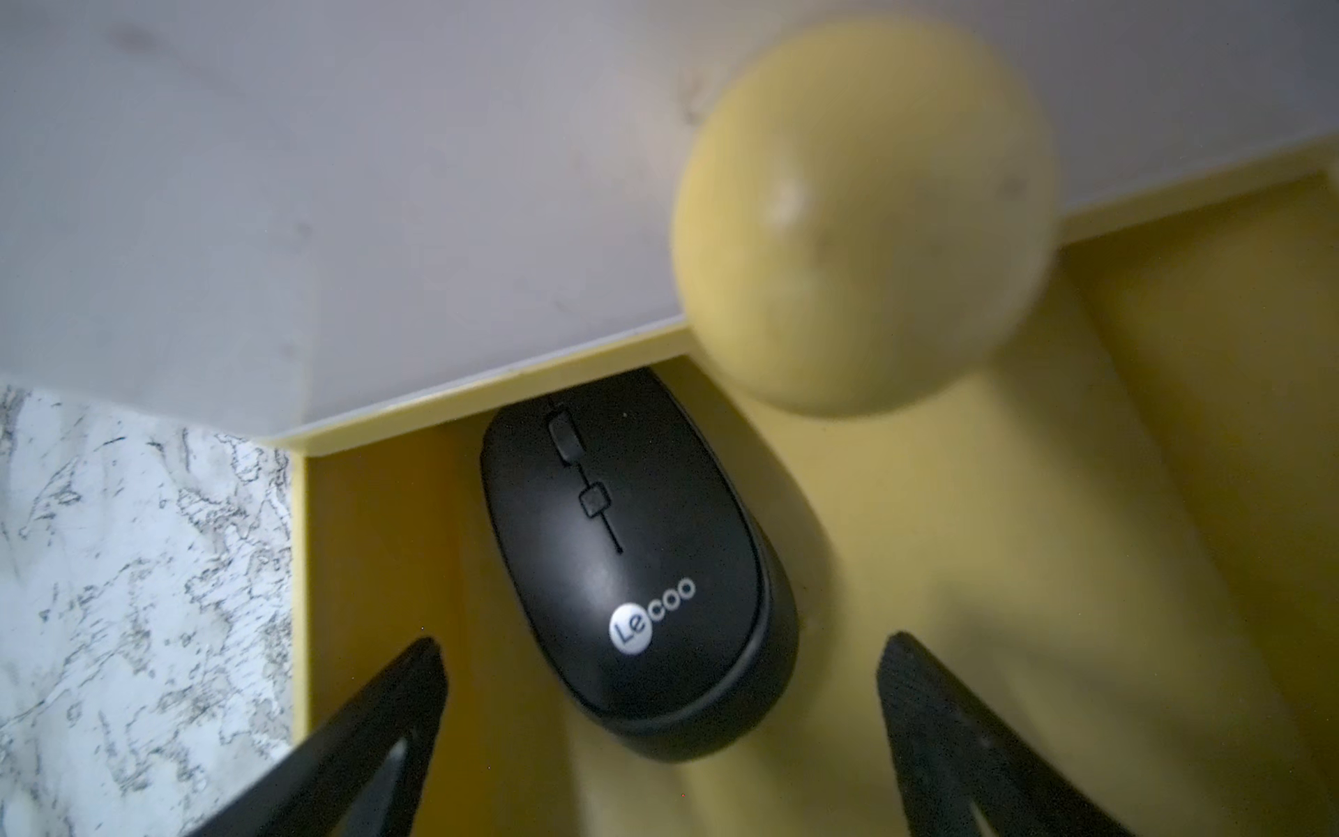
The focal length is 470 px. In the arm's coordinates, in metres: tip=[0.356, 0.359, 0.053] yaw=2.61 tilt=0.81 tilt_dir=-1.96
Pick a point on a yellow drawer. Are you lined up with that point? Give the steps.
Yellow drawer: at (987, 518)
Where the gripper would land if lowered vertically: (658, 670)
Error right in the image: about 0.083 m
Error up in the image: about 0.033 m
Image right, in the arm's axes = (cos(yaw), sin(yaw)) = (cos(2.61), sin(2.61)) = (-0.862, 0.507)
Image up, in the arm's axes = (-sin(yaw), cos(yaw)) = (-0.507, -0.862)
Move = error right * image right + error up * image up = 0.083 * (-0.862, 0.507) + 0.033 * (-0.507, -0.862) = (-0.088, 0.014) m
New position = tip + move = (0.356, 0.359) + (-0.088, 0.014) = (0.268, 0.373) m
Distance to move = sqrt((-0.088)^2 + 0.014^2) = 0.089 m
Lined up (within 0.02 m)? 0.089 >= 0.02, so no
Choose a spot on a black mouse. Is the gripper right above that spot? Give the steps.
Black mouse: at (653, 588)
Where the gripper would land if lowered vertically: (658, 670)
Error right in the image: about -0.002 m
Error up in the image: about 0.015 m
Image right, in the arm's axes = (cos(yaw), sin(yaw)) = (cos(2.61), sin(2.61)) = (-0.862, 0.507)
Image up, in the arm's axes = (-sin(yaw), cos(yaw)) = (-0.507, -0.862)
Move = error right * image right + error up * image up = -0.002 * (-0.862, 0.507) + 0.015 * (-0.507, -0.862) = (-0.006, -0.014) m
New position = tip + move = (0.356, 0.359) + (-0.006, -0.014) = (0.350, 0.345) m
Distance to move = sqrt((-0.006)^2 + (-0.014)^2) = 0.015 m
Lined up (within 0.02 m)? 0.015 < 0.02, so yes
